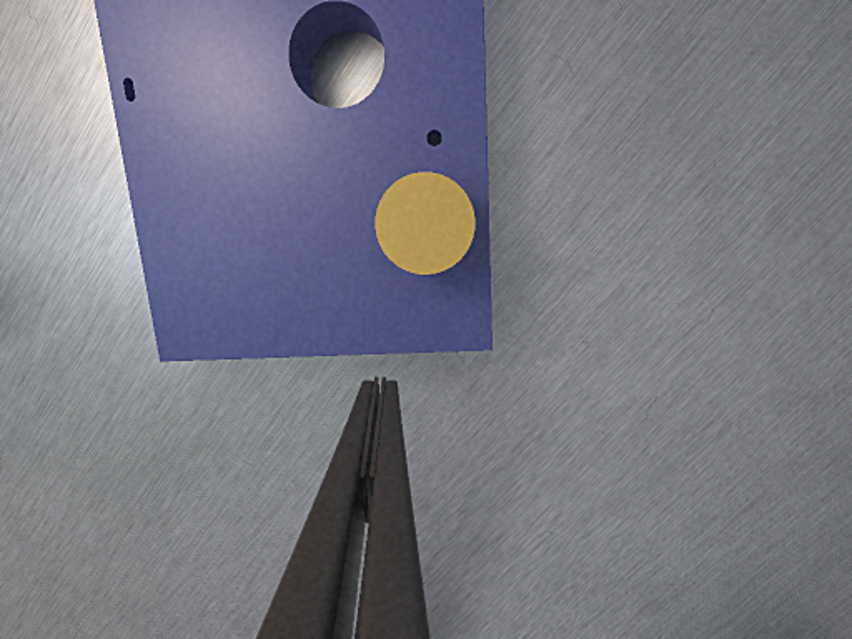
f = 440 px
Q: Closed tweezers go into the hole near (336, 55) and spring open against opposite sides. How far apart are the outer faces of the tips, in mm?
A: 50
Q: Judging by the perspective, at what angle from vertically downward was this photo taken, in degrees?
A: 12
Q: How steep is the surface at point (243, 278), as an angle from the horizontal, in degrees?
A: 0
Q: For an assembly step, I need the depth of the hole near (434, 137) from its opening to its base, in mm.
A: 13
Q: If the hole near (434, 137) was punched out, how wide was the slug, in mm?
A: 8
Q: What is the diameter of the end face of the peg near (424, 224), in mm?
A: 48
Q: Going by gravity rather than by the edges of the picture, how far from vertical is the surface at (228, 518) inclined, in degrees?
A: 90
